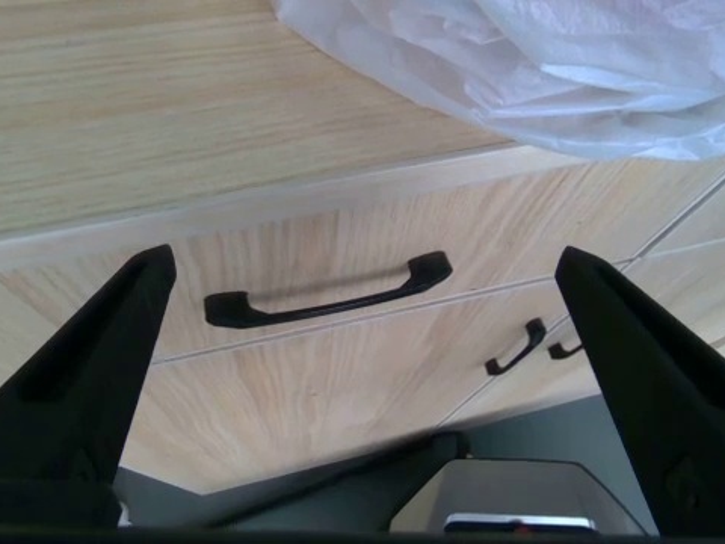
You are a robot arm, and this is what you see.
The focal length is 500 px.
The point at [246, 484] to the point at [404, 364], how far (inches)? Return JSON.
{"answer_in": 23.2}

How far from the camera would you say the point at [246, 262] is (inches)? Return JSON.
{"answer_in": 8.4}

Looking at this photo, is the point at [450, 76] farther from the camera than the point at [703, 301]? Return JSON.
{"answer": false}

